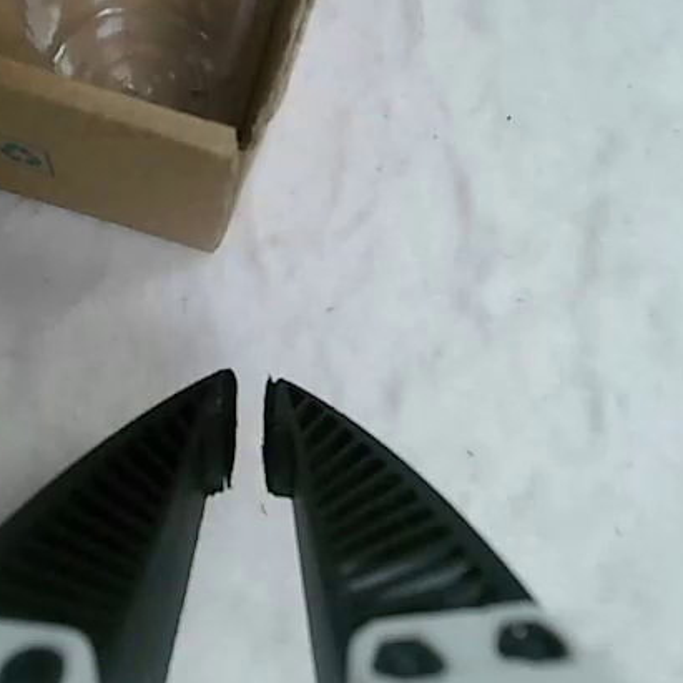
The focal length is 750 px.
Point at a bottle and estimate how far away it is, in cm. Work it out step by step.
Location: (140, 2)
Opposite edges: (25, 17), (251, 17)
Size in pixels = 251 − 25 = 226 px
Actual size ≈ 5.2 cm
Depth = focal length × actual size / size in pixels = 750 × 5.2 / 226 = 17.3 cm
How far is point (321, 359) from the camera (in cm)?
16.3
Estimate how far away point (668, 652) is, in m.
0.159
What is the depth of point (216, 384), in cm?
13.2
